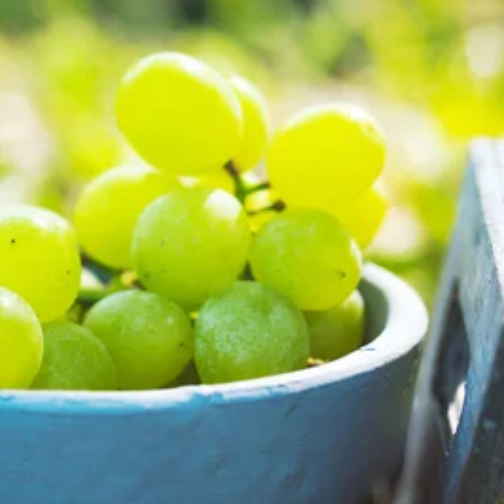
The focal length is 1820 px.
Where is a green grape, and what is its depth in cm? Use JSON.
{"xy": [179, 114], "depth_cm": 31.6}
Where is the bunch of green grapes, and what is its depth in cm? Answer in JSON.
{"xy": [156, 252], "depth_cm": 31.4}
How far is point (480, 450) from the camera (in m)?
0.283
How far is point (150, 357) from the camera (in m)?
0.310
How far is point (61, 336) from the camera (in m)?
0.308
